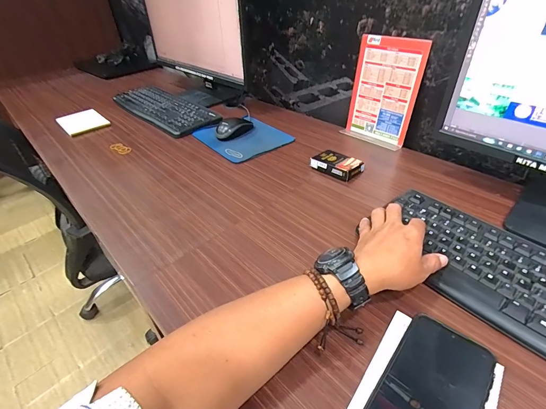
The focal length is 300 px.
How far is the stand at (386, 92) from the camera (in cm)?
66.5
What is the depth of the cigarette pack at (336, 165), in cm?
60.8
